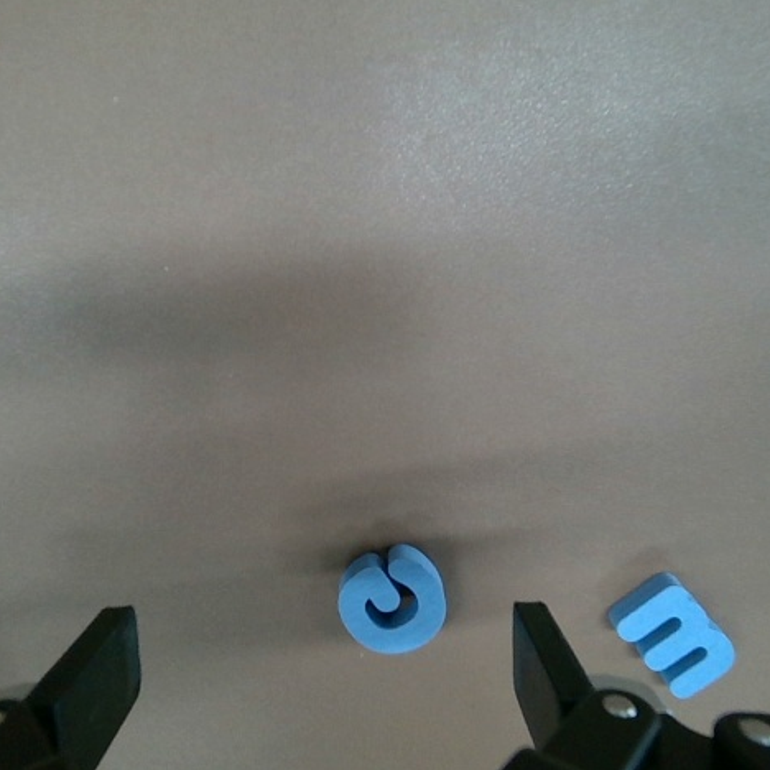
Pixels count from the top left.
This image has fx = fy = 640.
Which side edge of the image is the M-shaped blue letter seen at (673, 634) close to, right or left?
Right
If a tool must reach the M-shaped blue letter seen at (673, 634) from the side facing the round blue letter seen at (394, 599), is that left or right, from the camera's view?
Left
